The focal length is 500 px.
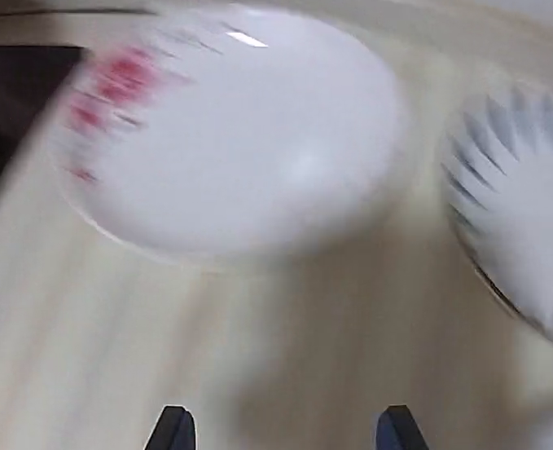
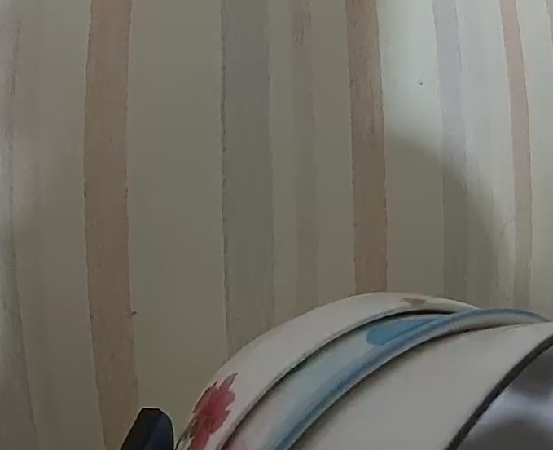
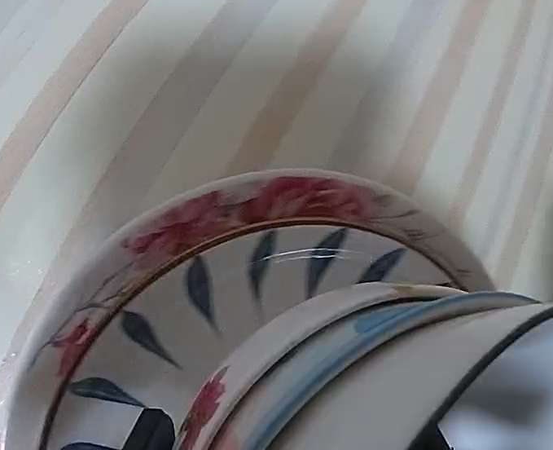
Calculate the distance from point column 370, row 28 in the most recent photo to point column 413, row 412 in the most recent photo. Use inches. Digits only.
8.1
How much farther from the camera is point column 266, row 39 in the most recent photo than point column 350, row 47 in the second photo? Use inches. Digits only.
1.3
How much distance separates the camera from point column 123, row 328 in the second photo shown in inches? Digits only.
5.6
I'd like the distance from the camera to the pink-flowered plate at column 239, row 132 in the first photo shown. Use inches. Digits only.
12.3
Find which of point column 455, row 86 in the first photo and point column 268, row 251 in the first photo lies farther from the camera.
point column 455, row 86 in the first photo
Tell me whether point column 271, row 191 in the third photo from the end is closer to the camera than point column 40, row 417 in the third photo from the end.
no
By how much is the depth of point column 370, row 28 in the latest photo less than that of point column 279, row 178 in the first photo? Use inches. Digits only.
2.5
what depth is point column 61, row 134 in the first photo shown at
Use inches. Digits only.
11.2
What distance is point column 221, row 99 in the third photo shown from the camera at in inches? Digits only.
7.7
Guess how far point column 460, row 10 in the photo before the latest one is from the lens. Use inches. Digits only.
7.8
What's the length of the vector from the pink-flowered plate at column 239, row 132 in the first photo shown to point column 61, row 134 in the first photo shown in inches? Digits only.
4.4
